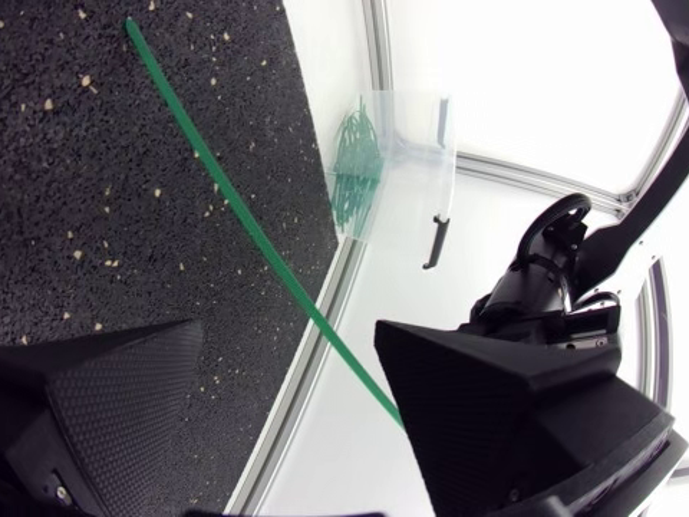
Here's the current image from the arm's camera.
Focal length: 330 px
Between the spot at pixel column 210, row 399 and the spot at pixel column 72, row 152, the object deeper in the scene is the spot at pixel column 210, row 399.
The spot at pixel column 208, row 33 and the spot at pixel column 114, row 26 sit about 7.4 cm from each other.
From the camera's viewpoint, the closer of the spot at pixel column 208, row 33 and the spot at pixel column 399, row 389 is the spot at pixel column 399, row 389.
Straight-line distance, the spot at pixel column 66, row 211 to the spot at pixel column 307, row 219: 30.3 cm.
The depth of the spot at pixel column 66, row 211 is 10.3 cm.
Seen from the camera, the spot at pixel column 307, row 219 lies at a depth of 39.5 cm.
